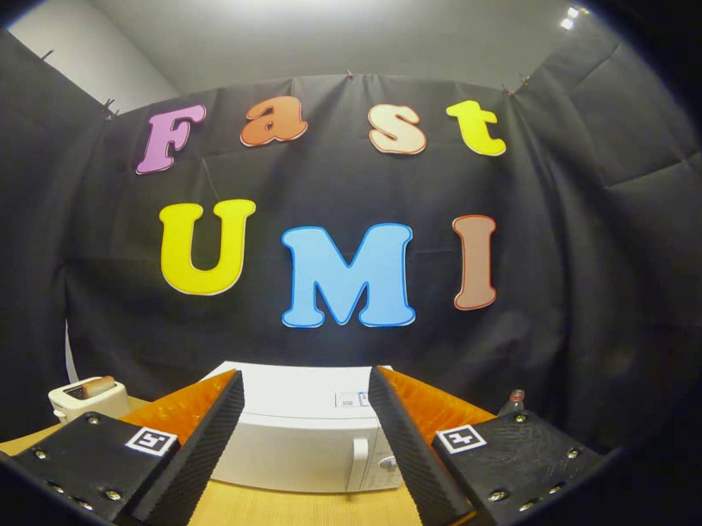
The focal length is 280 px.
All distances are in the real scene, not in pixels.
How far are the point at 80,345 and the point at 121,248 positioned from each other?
1.547 ft

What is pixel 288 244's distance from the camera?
2.348 ft

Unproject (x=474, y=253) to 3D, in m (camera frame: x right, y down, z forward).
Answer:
(0.351, -0.029, 0.747)

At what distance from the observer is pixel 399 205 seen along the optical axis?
29.49 inches

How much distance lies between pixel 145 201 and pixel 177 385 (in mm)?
681

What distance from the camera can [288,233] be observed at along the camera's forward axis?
720mm

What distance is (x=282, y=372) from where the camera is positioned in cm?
57.6

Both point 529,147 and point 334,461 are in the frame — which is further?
point 529,147

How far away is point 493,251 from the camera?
2.471 ft

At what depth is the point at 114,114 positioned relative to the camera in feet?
2.464

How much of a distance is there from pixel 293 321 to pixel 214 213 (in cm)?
41.0

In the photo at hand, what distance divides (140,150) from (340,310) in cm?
94.5

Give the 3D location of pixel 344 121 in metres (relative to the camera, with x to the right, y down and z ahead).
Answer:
(-0.003, -0.508, 0.786)

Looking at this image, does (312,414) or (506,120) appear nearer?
(312,414)

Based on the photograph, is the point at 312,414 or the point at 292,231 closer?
the point at 312,414

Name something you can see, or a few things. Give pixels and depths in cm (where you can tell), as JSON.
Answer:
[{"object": "wooden bench", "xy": [285, 525]}, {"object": "toaster", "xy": [87, 398]}, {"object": "white microwave", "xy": [301, 438], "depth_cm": 33.8}]

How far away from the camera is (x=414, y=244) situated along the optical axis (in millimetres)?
736

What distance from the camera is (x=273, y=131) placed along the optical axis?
773mm
